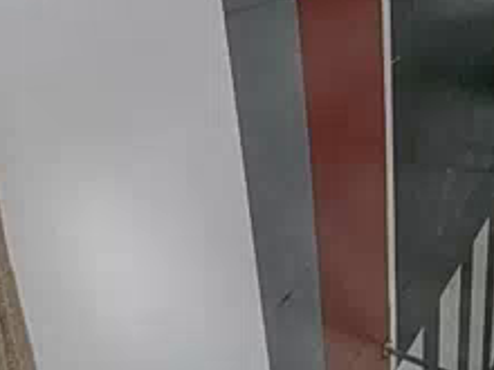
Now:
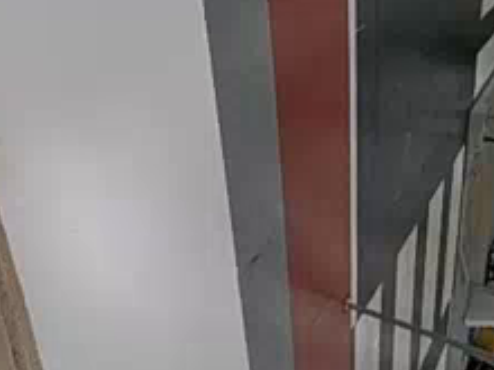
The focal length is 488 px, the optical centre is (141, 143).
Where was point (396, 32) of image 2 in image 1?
[433, 65]
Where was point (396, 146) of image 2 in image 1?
[436, 183]
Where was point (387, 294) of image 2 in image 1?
[429, 340]
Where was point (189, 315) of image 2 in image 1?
[210, 365]
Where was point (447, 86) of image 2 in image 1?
[490, 121]
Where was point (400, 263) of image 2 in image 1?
[443, 307]
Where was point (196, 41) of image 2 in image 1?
[218, 72]
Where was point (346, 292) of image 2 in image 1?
[385, 336]
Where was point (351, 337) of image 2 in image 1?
out of view
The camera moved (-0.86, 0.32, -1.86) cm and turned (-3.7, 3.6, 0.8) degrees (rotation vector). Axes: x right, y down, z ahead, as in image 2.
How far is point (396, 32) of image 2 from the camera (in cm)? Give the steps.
In image 1: (433, 65)
Lens distortion: small
Corrected for the turn = (433, 65) rotated by (3.7, -3.6, -0.8) degrees = (395, 32)
Disparity in x = 395 - 396 = -1 px, too small to triangulate
Depth: about 323.5 cm
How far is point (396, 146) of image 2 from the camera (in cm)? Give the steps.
In image 1: (436, 183)
Lens distortion: small
Corrected for the turn = (436, 183) rotated by (3.7, -3.6, -0.8) degrees = (395, 147)
Disparity in x = 395 - 396 = -1 px, too small to triangulate
Depth: about 356.8 cm
